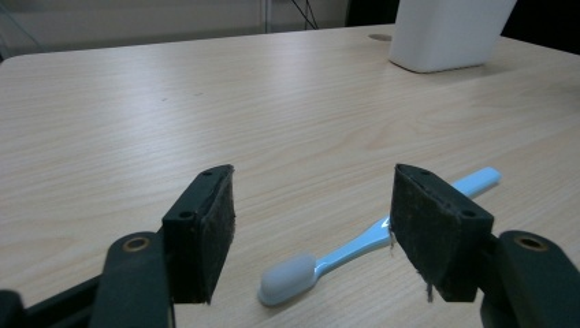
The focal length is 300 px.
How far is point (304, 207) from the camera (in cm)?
18.1
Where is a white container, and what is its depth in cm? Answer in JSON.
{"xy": [447, 30], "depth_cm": 35.0}
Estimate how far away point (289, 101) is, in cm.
29.5
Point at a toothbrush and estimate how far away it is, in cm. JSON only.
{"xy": [290, 276], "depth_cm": 13.6}
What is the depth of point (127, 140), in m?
0.227
